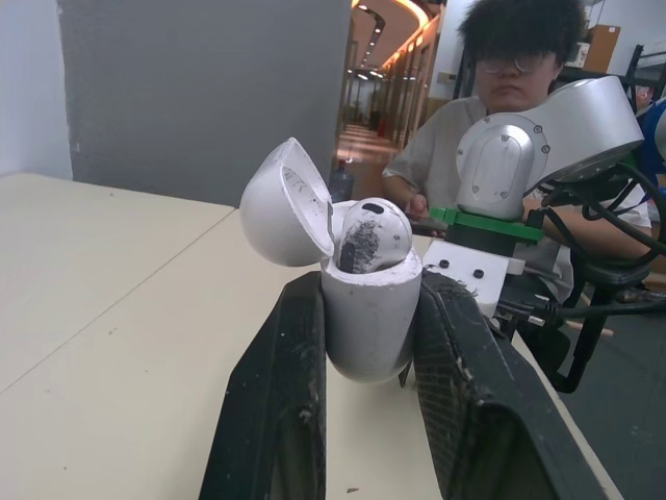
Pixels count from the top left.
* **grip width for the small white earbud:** 0.013 meters
